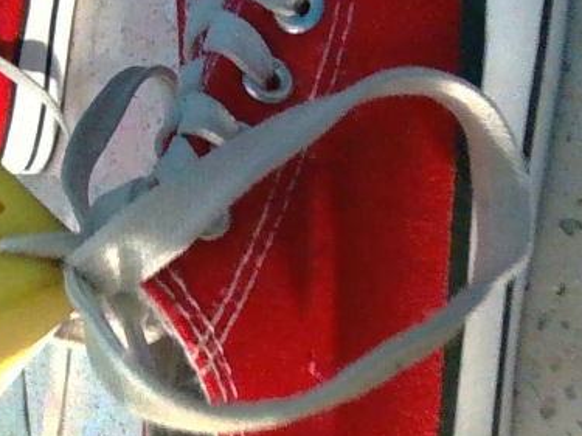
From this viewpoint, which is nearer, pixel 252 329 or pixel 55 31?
pixel 252 329

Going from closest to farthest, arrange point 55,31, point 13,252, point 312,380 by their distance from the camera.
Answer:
point 13,252 < point 312,380 < point 55,31

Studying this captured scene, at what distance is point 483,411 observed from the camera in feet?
0.35

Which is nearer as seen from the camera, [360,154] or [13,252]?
[13,252]

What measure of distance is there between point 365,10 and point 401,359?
0.197ft

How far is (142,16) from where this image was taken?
9.72 inches

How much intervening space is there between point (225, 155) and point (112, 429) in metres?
0.21

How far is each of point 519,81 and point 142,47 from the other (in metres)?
0.18

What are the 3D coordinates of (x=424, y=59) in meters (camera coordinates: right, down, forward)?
(0.021, -0.025, 0.102)

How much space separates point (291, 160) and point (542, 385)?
0.209ft

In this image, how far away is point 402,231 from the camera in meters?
0.10

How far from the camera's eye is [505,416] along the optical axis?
0.12 m

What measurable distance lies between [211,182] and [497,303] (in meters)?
0.06

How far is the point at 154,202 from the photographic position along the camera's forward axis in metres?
0.08

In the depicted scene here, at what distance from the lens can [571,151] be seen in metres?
0.11

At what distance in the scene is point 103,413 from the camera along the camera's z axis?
263 millimetres

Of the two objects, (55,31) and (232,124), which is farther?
(55,31)

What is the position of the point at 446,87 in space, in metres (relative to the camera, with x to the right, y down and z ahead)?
(0.022, -0.019, 0.092)

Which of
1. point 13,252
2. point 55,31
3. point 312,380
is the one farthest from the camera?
point 55,31

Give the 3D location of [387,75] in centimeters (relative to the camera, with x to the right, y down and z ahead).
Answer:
(1.4, -2.0, 9.0)

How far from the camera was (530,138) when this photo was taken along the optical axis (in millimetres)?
109

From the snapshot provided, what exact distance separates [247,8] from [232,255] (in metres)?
0.05

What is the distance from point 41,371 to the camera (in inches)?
12.92
